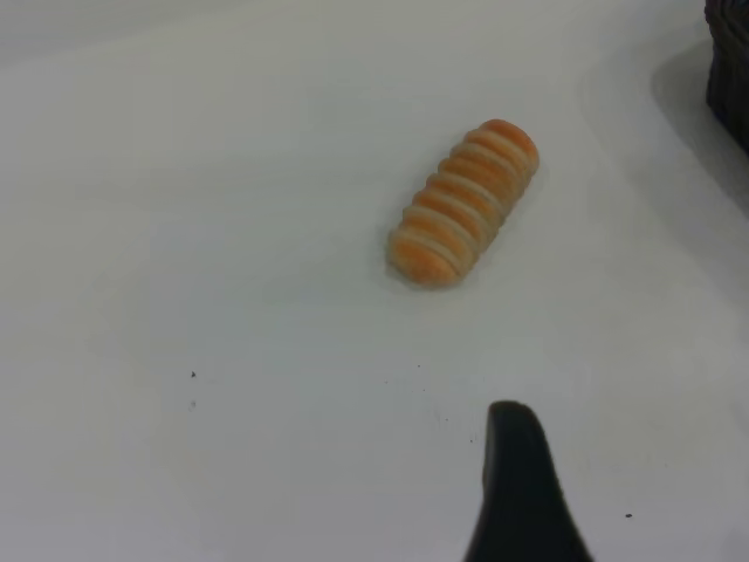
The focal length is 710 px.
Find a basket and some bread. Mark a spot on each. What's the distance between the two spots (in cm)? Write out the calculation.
Basket: at (727, 16), depth ≈ 51.0 cm
Bread: at (453, 217), depth ≈ 50.2 cm
Offset across the image ≈ 24.0 cm
Depth offset = 51.0 − 50.2 = 0.8 cm
Straight-line distance = √(offset across the image² + depth offset²) = √(24.0² + 0.8²) = 24.0 cm
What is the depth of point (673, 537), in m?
0.456
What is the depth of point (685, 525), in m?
0.460
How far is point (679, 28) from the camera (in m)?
0.637
